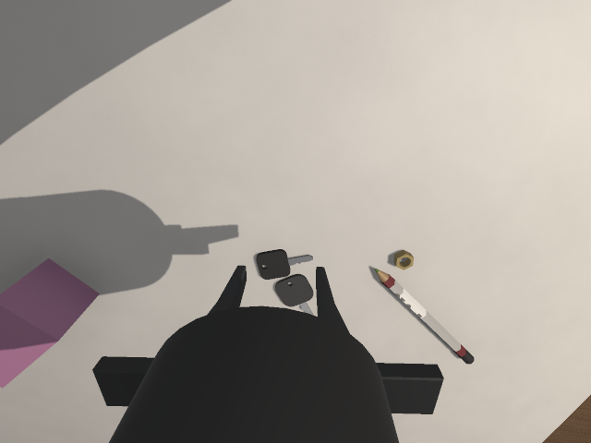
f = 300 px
Query: Give the along-axis distance from the fingertip plane to the key seen at 295,292.
Result: 66 mm
Query: You're trying to reach the block seen at 38,315. Move left or right?
Result: Left
Query: Tell the distance of the fingers tips to the spot at pixel 82,112.
Result: 158 mm
Query: Looking at the image, how far left or right of the fingertips is the pencil seen at 424,316?
Result: Right by 114 mm
Query: Teleop check: in the wrist view, should I jog up or down to line up with the pencil seen at 424,316, and how far?
Result: Down by 86 mm
Query: tcp to the pencil seen at 424,316 along the approach axis, how far
Result: 65 mm
